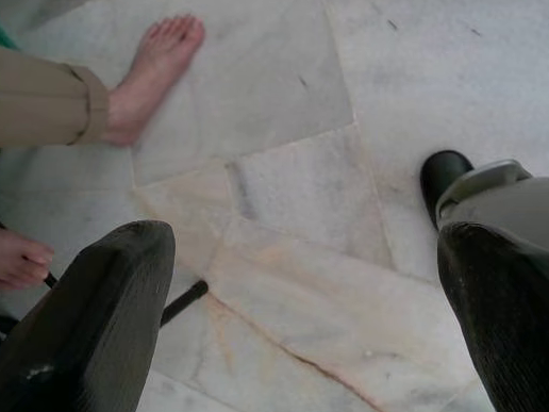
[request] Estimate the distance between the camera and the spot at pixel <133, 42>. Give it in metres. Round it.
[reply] 0.73
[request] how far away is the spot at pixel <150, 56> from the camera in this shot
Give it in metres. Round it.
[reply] 0.68
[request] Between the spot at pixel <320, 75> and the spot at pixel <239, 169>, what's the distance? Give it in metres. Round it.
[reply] 0.19
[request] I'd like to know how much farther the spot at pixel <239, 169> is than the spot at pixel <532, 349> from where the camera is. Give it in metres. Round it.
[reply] 0.62
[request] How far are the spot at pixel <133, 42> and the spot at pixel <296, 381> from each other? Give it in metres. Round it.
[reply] 0.62
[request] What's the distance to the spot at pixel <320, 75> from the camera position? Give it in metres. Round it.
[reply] 0.64
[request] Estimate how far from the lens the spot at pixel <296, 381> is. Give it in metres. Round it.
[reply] 0.69
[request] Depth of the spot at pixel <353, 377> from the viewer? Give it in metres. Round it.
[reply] 0.67
